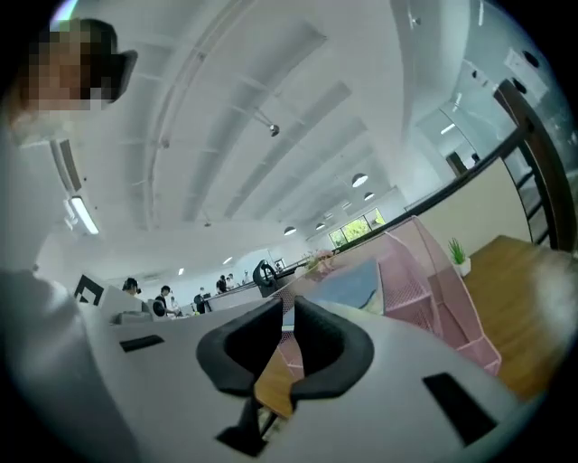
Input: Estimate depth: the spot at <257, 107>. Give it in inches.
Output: 71.4 in.
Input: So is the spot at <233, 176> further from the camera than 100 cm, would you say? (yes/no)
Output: Yes.
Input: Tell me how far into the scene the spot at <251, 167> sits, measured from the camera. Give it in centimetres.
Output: 315.8 cm.
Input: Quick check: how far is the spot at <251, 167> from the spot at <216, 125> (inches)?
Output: 54.4 in.
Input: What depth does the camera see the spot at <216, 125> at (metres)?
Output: 1.838 m.
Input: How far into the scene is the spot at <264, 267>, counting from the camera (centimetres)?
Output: 84.1 cm.
